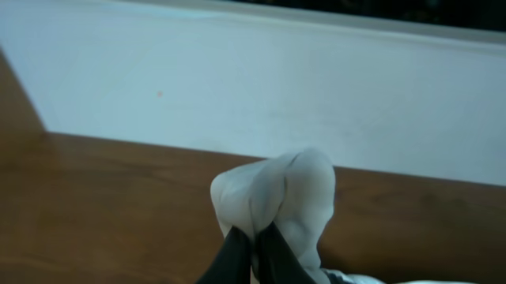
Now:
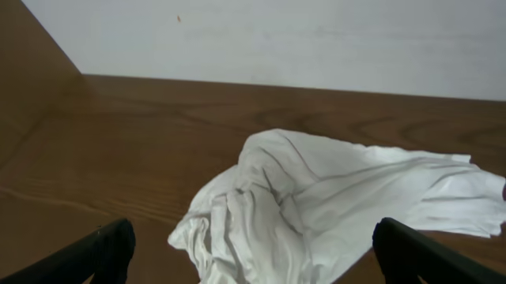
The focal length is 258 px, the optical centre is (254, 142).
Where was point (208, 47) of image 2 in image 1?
[180, 119]
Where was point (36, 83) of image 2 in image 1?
[1, 138]
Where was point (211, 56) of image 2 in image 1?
[182, 126]
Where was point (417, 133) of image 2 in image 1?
[344, 195]
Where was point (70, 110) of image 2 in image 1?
[32, 166]
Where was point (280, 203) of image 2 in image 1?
hidden
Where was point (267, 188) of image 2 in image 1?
hidden
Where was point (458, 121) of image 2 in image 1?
[371, 186]
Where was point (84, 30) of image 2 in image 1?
[66, 95]
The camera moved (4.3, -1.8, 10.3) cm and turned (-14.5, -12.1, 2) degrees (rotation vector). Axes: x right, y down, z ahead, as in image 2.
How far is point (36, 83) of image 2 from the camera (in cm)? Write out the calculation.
Same point in image 1: (1, 138)
Lens distortion: small
Without the rotation = (1, 138) rotated by (14.5, 12.1, -2) degrees = (84, 84)
Shift in x = 84 - 36 = 48 px
Pixels from centre = 84 - 254 = -170 px
Depth = (focal length * move right - pixels from centre * move ahead) / shift = (258 * 4.3 - (-170) * 10.3) / 48 = (1109.4 - (-1751)) / 48 = 2860.4 / 48 = 59.6 cm
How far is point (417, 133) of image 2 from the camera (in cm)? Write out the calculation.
Same point in image 1: (344, 195)
Lens distortion: small
Without the rotation = (344, 195) rotated by (14.5, 12.1, -2) degrees = (410, 126)
Shift in x = 410 - 417 = -7 px, too small to triangulate
Depth by eye ≈ 49.3 cm
